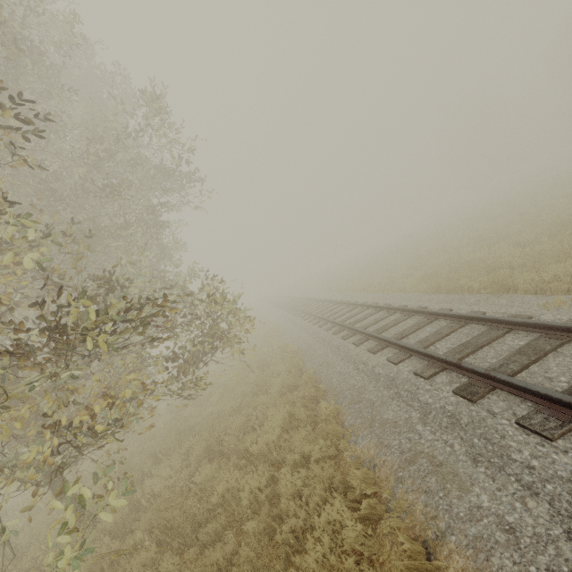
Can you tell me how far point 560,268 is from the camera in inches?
282

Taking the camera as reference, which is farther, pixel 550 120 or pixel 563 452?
pixel 550 120

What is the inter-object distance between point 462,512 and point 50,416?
4958 mm

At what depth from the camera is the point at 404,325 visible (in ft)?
27.2

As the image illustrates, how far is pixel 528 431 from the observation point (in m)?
3.34

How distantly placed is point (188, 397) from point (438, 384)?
5.71 m

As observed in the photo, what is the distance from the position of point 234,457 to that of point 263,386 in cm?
358

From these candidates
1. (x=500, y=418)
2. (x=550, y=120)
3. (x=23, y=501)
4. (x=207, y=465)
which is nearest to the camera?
(x=500, y=418)

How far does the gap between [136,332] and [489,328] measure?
657 cm

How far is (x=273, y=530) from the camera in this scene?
4164mm

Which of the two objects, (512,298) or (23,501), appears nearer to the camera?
(512,298)

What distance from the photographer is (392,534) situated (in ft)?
11.3

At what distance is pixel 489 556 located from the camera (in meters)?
2.56

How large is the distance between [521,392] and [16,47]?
420 inches

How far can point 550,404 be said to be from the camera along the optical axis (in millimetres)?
3438

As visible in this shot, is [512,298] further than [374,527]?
Yes

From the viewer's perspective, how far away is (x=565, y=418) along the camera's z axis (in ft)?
10.5

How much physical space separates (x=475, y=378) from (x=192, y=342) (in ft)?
20.2

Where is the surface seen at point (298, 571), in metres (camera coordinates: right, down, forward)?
(0.16, 3.60, 3.60)

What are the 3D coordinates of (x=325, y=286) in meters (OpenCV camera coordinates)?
(3.92, 0.04, 28.20)

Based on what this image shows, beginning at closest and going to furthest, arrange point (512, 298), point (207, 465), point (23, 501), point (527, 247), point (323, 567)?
1. point (323, 567)
2. point (207, 465)
3. point (512, 298)
4. point (23, 501)
5. point (527, 247)

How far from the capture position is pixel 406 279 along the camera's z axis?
14703 millimetres
